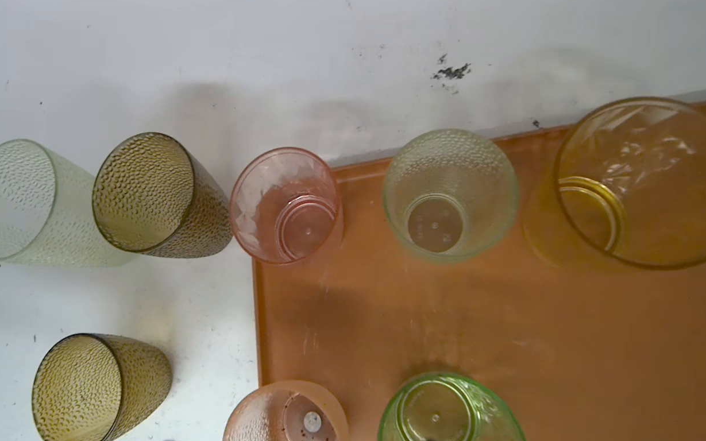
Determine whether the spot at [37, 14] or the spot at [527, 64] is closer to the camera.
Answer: spot at [527, 64]
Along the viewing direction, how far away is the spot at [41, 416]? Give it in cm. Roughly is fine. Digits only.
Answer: 23
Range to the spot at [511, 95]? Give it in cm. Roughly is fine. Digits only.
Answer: 33
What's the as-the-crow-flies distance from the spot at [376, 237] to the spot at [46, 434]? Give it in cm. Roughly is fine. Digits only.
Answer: 27
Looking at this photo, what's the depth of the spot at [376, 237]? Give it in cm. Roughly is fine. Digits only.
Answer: 31
